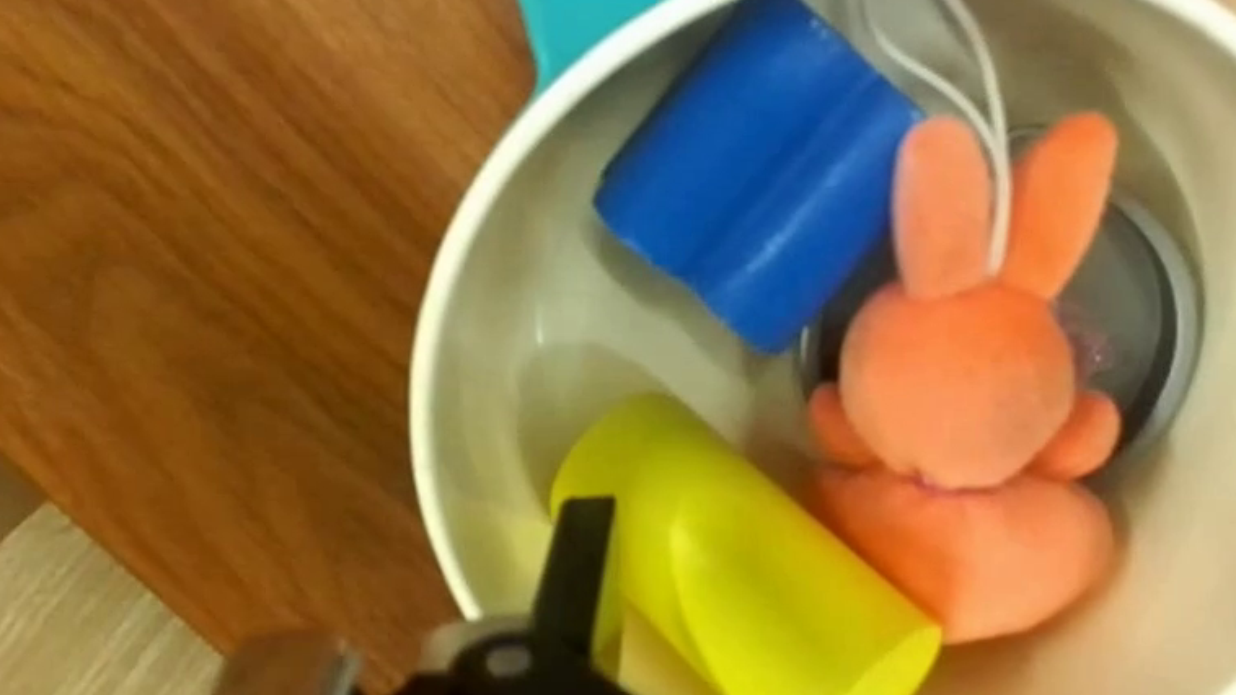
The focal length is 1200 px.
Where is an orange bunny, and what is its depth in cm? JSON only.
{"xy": [962, 429], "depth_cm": 17.3}
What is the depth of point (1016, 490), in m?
0.184
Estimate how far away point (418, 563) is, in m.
0.227
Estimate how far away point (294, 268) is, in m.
0.206
